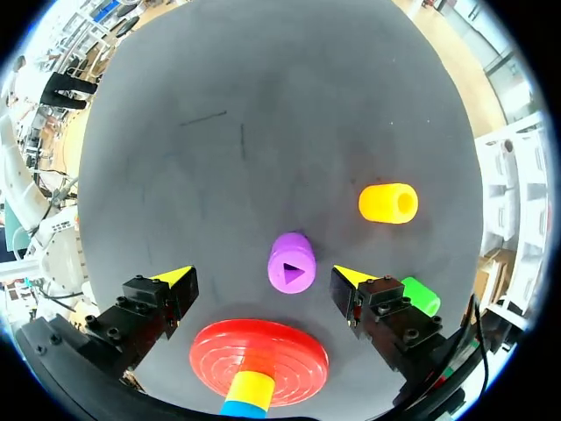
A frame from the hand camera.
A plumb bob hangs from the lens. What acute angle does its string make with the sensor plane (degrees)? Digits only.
85
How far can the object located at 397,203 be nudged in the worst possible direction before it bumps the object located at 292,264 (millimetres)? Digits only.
52
